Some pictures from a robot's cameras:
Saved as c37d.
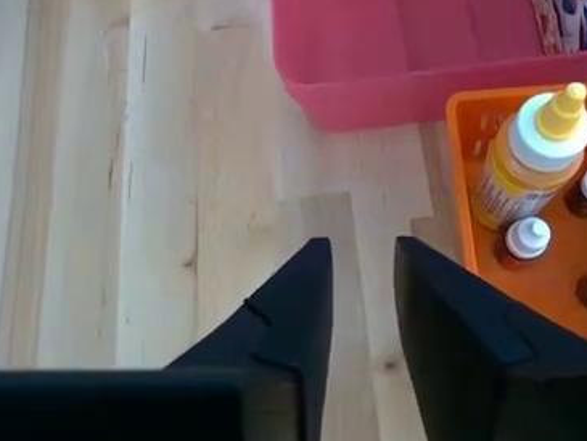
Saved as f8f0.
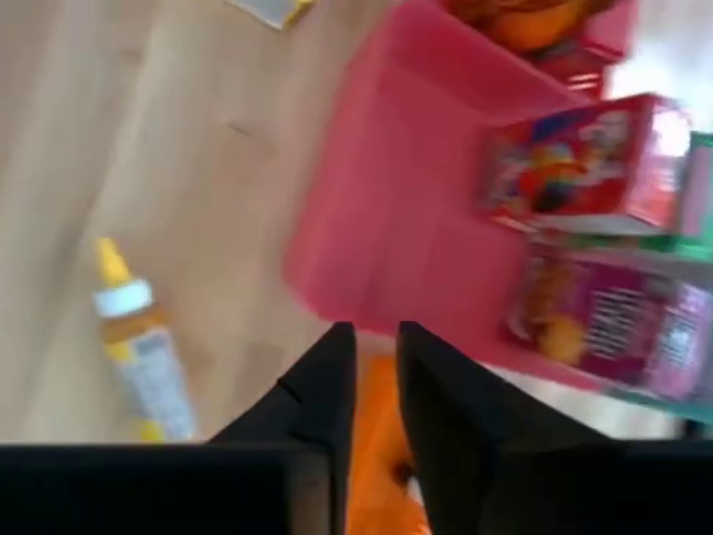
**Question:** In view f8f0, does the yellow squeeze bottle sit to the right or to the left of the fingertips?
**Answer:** left

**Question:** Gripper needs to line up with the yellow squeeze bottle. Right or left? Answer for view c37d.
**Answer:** right

